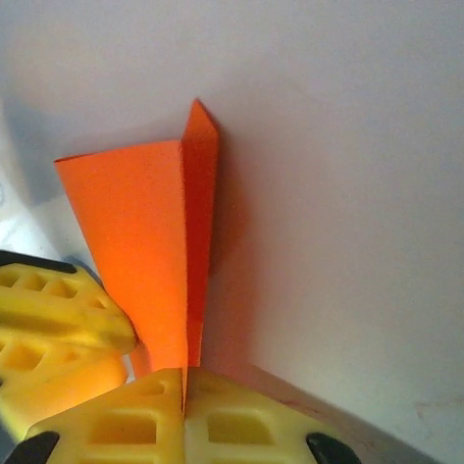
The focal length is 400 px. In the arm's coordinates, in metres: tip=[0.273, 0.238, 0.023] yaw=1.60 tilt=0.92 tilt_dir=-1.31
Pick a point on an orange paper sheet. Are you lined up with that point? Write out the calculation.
Orange paper sheet: at (142, 199)
Where the gripper would land if it went straight down: (226, 358)
Gap right in the image ≈ -0.024 m
Gap up in the image ≈ 0.038 m
Image right, in the arm's axes = (cos(yaw), sin(yaw)) = (cos(1.60), sin(1.60)) = (-0.029, 1.000)
Image up, in the arm's axes = (-sin(yaw), cos(yaw)) = (-1.000, -0.029)
Move = gap right × image right + gap up × image up = -0.024 × (-0.029, 1.000) + 0.038 × (-1.000, -0.029) = (-0.037, -0.025) m
New position = tip + move = (0.273, 0.238) + (-0.037, -0.025) = (0.236, 0.213) m
Distance to move = √((-0.037)² + (-0.025)²) = 0.045 m
Lined up (within 0.02 m)? 0.045 ≥ 0.02, so no
